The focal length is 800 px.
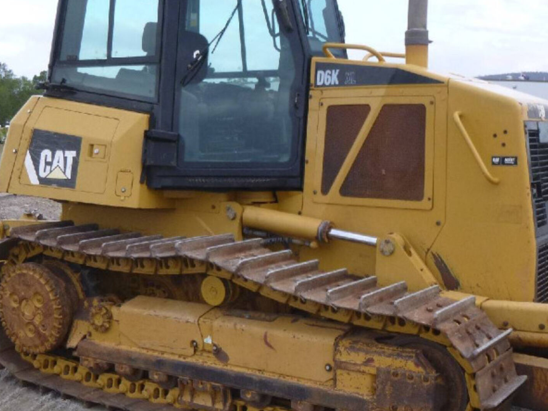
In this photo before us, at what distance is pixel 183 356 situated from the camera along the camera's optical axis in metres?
5.45

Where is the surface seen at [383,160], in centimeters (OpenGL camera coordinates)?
(70, 29, -505)

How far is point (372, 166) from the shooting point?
5091 millimetres

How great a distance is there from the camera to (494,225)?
15.5 feet

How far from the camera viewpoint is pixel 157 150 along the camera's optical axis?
5.51 m

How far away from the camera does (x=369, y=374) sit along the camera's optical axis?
4614 millimetres

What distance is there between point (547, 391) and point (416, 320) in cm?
98

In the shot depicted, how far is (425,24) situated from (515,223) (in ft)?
5.22

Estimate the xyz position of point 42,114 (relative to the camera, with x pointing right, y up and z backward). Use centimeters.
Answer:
(-169, 66, -610)

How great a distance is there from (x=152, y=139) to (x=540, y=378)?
2.96 metres

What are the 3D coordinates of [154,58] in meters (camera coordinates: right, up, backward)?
(-0.80, 1.00, -5.58)

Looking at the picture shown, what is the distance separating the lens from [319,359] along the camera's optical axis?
4.81 meters

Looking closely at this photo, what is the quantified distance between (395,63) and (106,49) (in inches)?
84.2

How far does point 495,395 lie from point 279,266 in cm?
155

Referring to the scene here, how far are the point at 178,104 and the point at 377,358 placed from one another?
87.6 inches

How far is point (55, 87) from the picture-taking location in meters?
6.17

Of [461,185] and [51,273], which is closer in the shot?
[461,185]

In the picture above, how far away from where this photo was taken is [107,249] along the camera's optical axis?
5.46 m

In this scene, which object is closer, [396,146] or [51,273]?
[396,146]

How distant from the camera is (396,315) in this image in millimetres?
4356

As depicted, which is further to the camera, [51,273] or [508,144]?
[51,273]
